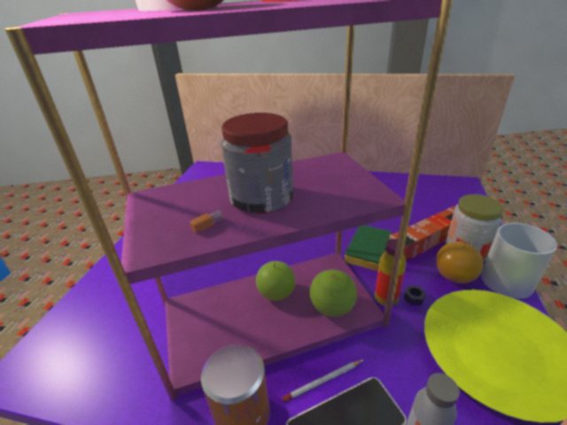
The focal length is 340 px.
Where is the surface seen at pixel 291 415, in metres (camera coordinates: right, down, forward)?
(0.011, 0.274, 0.459)

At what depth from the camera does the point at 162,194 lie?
19.12 inches

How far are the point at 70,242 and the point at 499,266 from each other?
2.413m

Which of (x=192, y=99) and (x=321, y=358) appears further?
(x=192, y=99)

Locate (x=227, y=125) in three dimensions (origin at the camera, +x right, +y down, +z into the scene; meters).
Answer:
(-0.066, -0.102, 0.400)

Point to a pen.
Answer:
(320,381)

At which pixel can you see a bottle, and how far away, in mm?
(386, 273), 566 mm

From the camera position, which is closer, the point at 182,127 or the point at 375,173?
the point at 375,173

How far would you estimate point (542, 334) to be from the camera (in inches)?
20.94

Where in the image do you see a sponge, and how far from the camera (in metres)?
[367,247], 0.700 metres

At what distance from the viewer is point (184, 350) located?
0.531 metres

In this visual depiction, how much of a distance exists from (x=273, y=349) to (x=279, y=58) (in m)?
2.595

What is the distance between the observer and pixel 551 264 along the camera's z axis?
1.864m

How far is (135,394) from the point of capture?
0.493 meters

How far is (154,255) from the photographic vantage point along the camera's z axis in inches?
14.76

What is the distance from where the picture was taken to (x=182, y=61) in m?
2.605

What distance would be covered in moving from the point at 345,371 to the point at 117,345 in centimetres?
37.2

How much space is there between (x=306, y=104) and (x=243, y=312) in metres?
0.622

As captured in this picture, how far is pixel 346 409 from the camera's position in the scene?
0.455m

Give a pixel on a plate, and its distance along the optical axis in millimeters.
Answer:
(501,353), 516 millimeters

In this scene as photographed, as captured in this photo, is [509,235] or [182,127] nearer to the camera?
[509,235]
